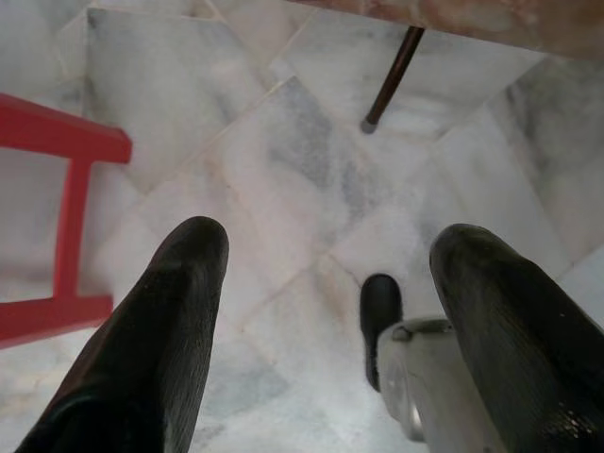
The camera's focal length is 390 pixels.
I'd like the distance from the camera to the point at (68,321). 22.0 inches
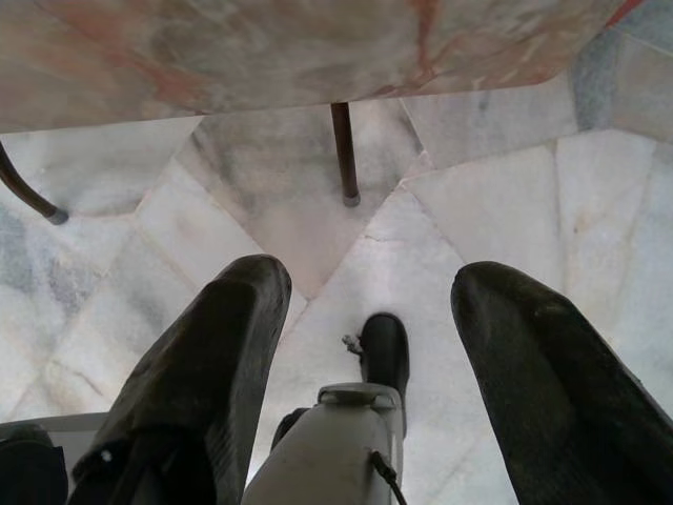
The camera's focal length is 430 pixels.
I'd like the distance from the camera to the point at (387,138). 25.7 inches
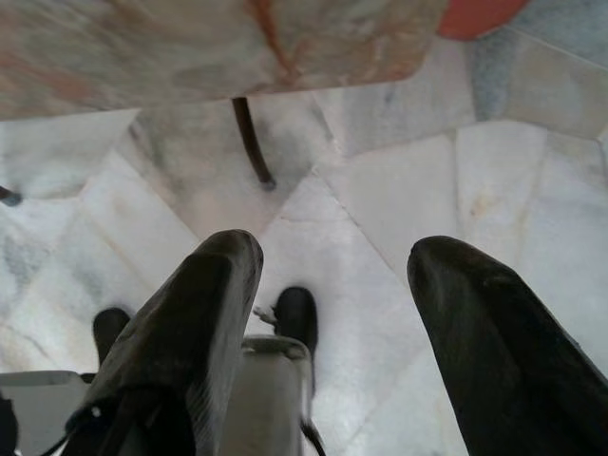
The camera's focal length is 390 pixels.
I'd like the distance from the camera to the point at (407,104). 25.5 inches
